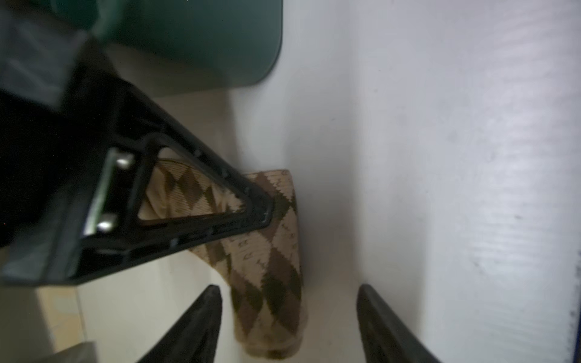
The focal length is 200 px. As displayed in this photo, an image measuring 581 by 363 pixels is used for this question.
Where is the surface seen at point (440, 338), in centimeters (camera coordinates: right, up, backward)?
(7.5, -7.4, -10.1)

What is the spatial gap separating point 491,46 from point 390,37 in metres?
0.037

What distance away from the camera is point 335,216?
0.120 m

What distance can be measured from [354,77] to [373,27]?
0.069 feet

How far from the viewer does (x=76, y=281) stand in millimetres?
62

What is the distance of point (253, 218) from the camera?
0.347 ft

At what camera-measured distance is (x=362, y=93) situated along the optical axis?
102 millimetres

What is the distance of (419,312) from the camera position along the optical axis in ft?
0.343

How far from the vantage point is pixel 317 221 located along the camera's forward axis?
12.6 cm

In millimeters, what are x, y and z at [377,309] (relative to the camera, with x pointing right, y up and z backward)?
(32, -44, -75)

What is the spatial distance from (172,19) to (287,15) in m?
0.073

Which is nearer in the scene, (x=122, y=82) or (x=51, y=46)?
(x=51, y=46)

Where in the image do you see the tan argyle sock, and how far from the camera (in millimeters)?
[277,283], 103 millimeters

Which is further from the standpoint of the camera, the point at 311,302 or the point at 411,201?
the point at 311,302

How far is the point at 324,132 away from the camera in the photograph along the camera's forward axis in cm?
11.6

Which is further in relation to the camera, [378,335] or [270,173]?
[270,173]

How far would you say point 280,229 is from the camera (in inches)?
4.34

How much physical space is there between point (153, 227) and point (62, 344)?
68.9cm
